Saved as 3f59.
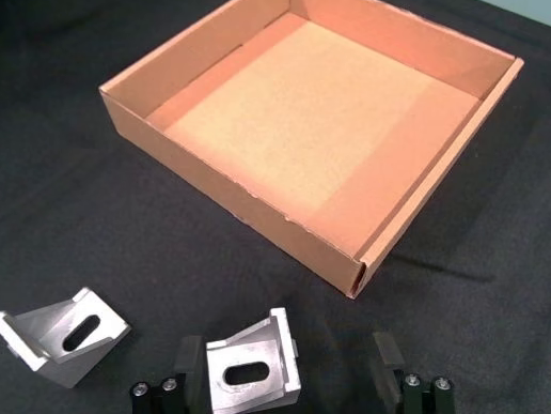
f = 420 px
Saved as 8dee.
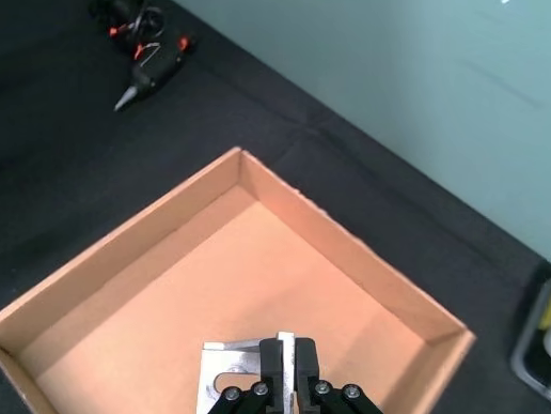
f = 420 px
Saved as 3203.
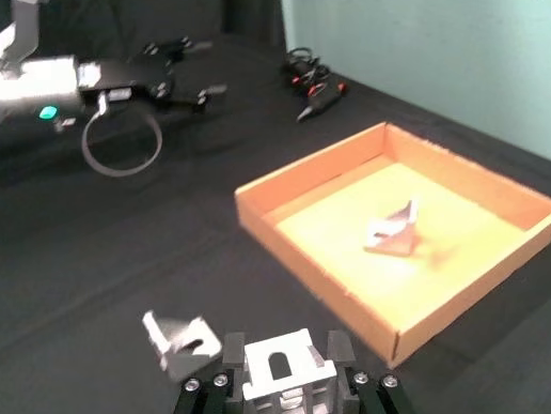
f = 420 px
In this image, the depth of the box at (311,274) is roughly 13.1 inches.
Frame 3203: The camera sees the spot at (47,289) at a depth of 14.2 inches.
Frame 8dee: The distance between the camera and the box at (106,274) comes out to 10.8 inches.
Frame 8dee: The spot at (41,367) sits 9.6 inches from the camera.
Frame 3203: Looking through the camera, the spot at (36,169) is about 20.3 inches away.
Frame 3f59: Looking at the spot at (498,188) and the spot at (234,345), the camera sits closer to the spot at (234,345).
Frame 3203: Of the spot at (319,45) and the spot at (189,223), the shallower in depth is the spot at (189,223).
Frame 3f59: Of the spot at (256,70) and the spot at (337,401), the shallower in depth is the spot at (337,401).
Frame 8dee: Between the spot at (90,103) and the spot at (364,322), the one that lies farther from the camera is the spot at (90,103).
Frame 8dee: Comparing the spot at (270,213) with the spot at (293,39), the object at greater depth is the spot at (293,39).
